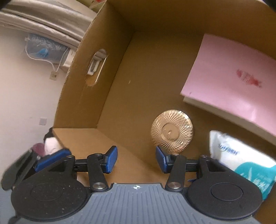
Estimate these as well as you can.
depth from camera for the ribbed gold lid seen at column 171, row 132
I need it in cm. Maybe 16.0 centimetres.
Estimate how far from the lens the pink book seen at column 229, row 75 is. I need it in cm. The camera is 13.8 centimetres from the pink book seen at column 229, row 75.
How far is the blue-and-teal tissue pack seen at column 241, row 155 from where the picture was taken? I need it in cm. It's roughly 10.2 centimetres from the lens.
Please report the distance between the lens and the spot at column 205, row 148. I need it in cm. Roughly 16.4 centimetres.
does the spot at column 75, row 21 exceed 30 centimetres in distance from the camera Yep
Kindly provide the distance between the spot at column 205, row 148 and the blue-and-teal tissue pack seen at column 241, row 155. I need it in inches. Best guess: 2.5 inches.
